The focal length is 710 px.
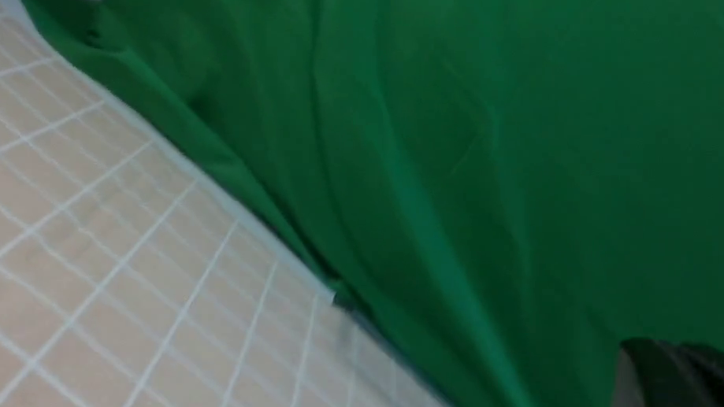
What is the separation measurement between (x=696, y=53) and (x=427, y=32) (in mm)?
238

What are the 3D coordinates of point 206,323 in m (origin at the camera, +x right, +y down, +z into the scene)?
(-0.098, 0.076, 0.457)

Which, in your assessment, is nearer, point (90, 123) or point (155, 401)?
point (155, 401)

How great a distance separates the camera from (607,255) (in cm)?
66.8

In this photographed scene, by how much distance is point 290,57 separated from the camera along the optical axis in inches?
24.70

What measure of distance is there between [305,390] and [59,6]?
15.65 inches

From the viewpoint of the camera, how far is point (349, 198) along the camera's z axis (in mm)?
656

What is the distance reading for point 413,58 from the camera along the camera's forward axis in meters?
0.627

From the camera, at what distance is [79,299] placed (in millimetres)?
381

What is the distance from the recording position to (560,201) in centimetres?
65.6

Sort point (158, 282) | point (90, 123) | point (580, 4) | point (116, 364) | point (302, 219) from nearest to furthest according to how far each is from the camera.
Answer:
point (116, 364), point (158, 282), point (90, 123), point (580, 4), point (302, 219)

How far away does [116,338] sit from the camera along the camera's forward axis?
381 mm

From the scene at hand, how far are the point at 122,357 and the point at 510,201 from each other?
1.296ft

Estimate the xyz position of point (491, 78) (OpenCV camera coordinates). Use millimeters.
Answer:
(115, -112, 629)

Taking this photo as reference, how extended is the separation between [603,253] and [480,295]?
0.404 ft

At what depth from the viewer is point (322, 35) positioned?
623 mm

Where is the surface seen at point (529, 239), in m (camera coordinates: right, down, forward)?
(0.159, 0.034, 0.667)

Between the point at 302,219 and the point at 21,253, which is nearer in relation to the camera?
the point at 21,253

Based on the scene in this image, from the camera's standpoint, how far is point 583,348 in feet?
2.276

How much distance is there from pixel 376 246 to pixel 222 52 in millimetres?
221

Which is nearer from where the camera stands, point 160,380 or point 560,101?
point 160,380

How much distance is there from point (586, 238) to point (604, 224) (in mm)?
21

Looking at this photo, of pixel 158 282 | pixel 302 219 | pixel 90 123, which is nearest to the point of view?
pixel 158 282
